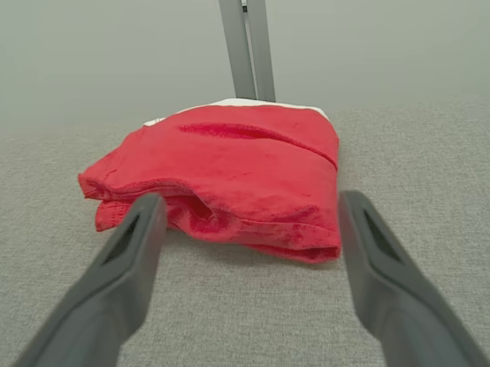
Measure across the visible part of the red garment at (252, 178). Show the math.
True size ≈ 16.2 cm
Edges: (98, 161), (336, 188)
Size in the image = √((336 - 98)² + (188 - 161)²) = 240 px
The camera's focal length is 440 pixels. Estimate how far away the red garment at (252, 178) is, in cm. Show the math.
Depth = focal length × true size / size in the image = 440 × 16.2 / 240 = 29.7 cm
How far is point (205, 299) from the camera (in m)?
0.258
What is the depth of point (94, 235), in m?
0.324
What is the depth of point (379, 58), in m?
0.727
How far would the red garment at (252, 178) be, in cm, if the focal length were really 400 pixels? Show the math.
Depth = focal length × true size / size in the image = 400 × 16.2 / 240 = 27.0 cm
